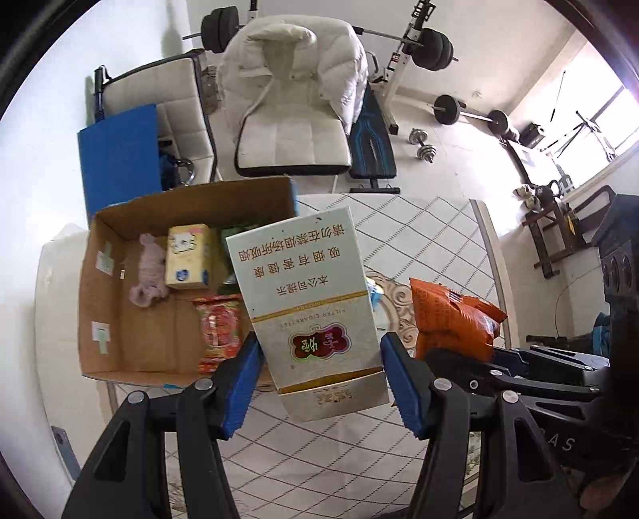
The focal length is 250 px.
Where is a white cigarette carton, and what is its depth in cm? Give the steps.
Pixel: (308, 304)
Edges: (254, 332), (370, 303)
Apparent size = sqrt((370 - 254)**2 + (332 - 303)**2) = 120 px
Real size ~ 5.4 cm
Depth = focal length * real size / apparent size = 250 * 5.4 / 120 = 11.2 cm
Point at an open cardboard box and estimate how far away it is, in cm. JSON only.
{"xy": [120, 319], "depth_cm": 31.2}
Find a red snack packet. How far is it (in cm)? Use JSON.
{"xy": [220, 331], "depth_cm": 32.8}
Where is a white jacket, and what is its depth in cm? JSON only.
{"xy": [341, 70], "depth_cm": 70.8}
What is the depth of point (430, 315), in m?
0.14
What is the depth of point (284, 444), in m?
0.33
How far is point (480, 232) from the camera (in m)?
0.49
